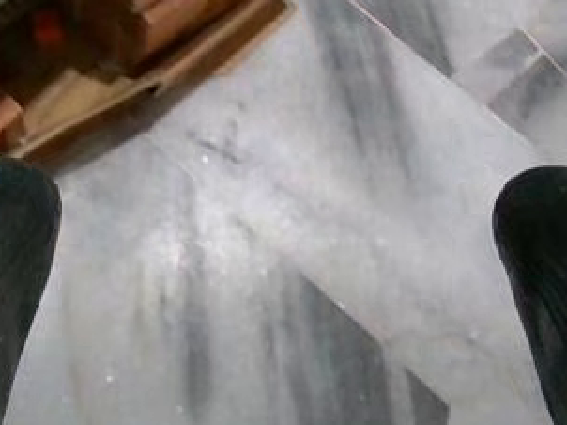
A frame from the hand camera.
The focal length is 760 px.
1. I'd like the distance from the camera to the spot at x=340, y=294. (Unit: cm)
82
2. Find the depth of the spot at x=445, y=243. (Unit: cm)
86
3. closer to camera: the spot at x=12, y=350 or the spot at x=175, y=51?
spot at x=12, y=350
4. What distance separates the spot at x=12, y=350 from the spot at x=130, y=102? (Unit: cm)
75
5. What's the camera depth reading for the spot at x=269, y=393? (Unit: cm)
77
